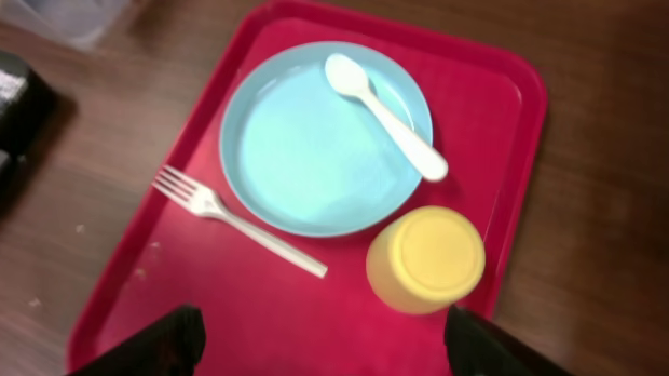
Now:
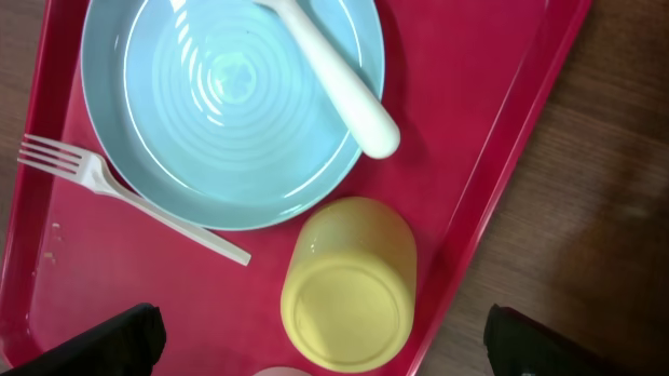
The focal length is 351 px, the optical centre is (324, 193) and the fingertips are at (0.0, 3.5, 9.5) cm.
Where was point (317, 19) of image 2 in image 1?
[386, 106]
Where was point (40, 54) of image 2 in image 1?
[192, 112]
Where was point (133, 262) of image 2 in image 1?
[218, 274]
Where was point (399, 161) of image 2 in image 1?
[442, 194]
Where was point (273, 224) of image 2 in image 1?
[351, 232]
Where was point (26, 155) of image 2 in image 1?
[158, 180]
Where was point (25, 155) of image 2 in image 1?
[157, 180]
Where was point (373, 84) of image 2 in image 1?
[424, 141]
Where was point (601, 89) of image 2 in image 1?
[565, 154]
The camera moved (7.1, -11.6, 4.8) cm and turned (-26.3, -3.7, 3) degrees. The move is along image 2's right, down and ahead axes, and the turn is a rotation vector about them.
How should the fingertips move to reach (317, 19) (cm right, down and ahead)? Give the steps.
In image 1: (386, 106)
Lens distortion: small
With the camera's turn undone = (386, 106) rotated by (26.3, 3.7, -3) degrees = (420, -113)
Shift in y = -113 − 19 = -132 px
Pixels from centre = -113 − 193 = -306 px
Depth = (focal length × move down − pixels from centre × move ahead) ÷ shift = (351 × (-11.6) − (-306) × 4.8) ÷ (-132) = (-4071.6 − (-1468.8)) ÷ (-132) = -2602.8 ÷ (-132) = 19.7 cm
Right of the camera = (x − centre x) × depth ÷ focal length = (317 − 324) × 19.7 ÷ 351 = -0.4 cm
Down from the camera = (y − centre y) × depth ÷ focal length = (19 − 193) × 19.7 ÷ 351 = -9.8 cm
Offset = (right, down, depth) − fingertips = (-0.4, -9.8, 19.7) − (0.0, 3.5, 9.5) = (-0.4, -13.3, 10.2) cm
Is that point where the fingertips would close? no
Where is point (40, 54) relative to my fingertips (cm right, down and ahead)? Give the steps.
In image 1: (192, 112)
Lens distortion: small
With the camera's turn undone = (192, 112) rotated by (26.3, 3.7, -3) degrees = (179, -80)
Shift in x = 179 − 40 = 139 px
Pixels from centre = 179 − 324 = -145 px
Depth = (focal length × move right − pixels from centre × move ahead) ÷ shift = (351 × 7.1 − (-145) × 4.8) ÷ 139 = (2492.1 − (-696)) ÷ 139 = 3188.1 ÷ 139 = 22.9 cm
Right of the camera ≈ -18.8 cm
Down from the camera ≈ -9.2 cm
Offset = (right, down, depth) − fingertips = (-18.8, -9.2, 22.9) − (0.0, 3.5, 9.5) = (-18.8, -12.7, 13.4) cm
Is that point where the fingertips would close? no
